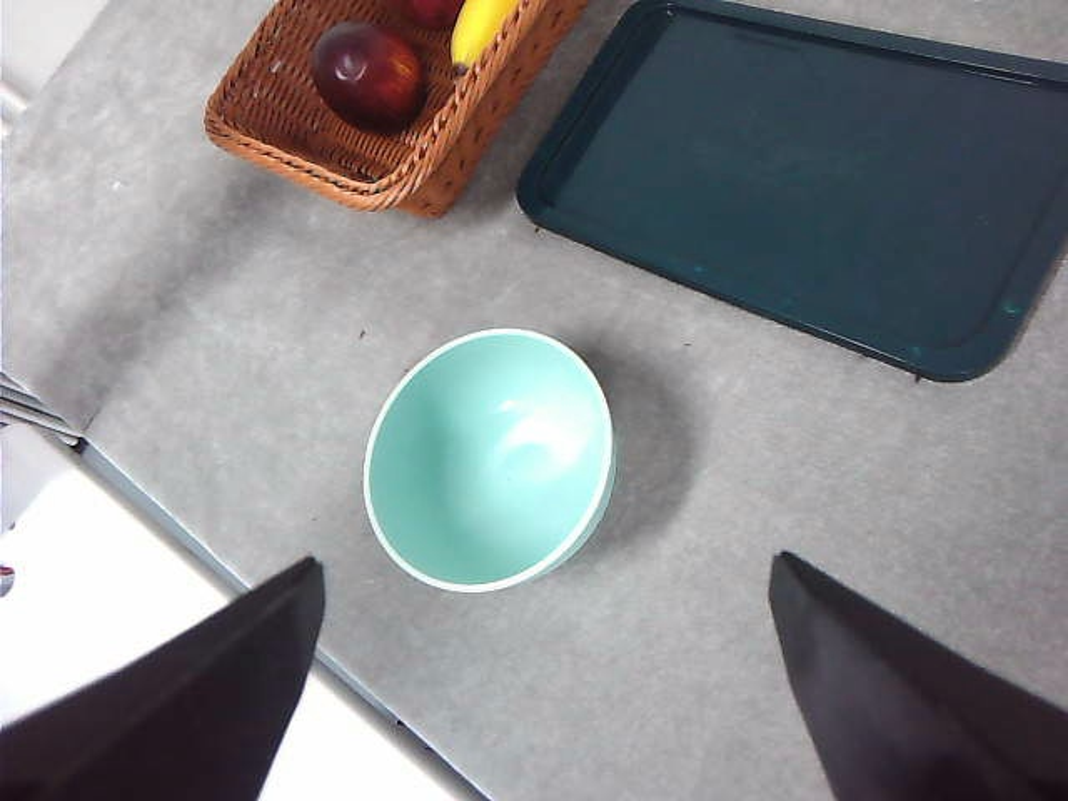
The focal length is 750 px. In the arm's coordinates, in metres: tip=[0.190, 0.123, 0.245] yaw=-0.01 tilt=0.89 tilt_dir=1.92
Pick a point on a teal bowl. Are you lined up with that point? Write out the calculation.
Teal bowl: at (488, 459)
Going straight down, the gripper lands at: (758, 689)
Offset right in the image ~ -0.122 m
Offset up in the image ~ 0.113 m
Image right, in the arm's axes = (cos(yaw), sin(yaw)) = (cos(-0.01), sin(-0.01)) = (1.000, -0.010)
Image up, in the arm's axes = (-sin(yaw), cos(yaw)) = (0.010, 1.000)
Move = offset right * image right + offset up * image up = -0.122 * (1.000, -0.010) + 0.113 * (0.010, 1.000) = (-0.121, 0.114) m
Goal = tip + move = (0.190, 0.123) + (-0.121, 0.114) = (0.069, 0.237) m
Length of the move = sqrt((-0.121)**2 + 0.114**2) = 0.166 m
Lined up (within 0.02 m)? 0.166 >= 0.02, so no
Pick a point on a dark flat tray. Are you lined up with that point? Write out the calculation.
Dark flat tray: at (801, 176)
Going straight down, the gripper lands at: (758, 689)
Offset right in the image ~ 0.051 m
Offset up in the image ~ 0.240 m
Image right, in the arm's axes = (cos(yaw), sin(yaw)) = (cos(-0.01), sin(-0.01)) = (1.000, -0.010)
Image up, in the arm's axes = (-sin(yaw), cos(yaw)) = (0.010, 1.000)
Move = offset right * image right + offset up * image up = 0.051 * (1.000, -0.010) + 0.240 * (0.010, 1.000) = (0.053, 0.239) m
Goal = tip + move = (0.190, 0.123) + (0.053, 0.239) = (0.243, 0.362) m
Length of the move = sqrt(0.053**2 + 0.239**2) = 0.245 m
Lined up (within 0.02 m)? 0.245 >= 0.02, so no
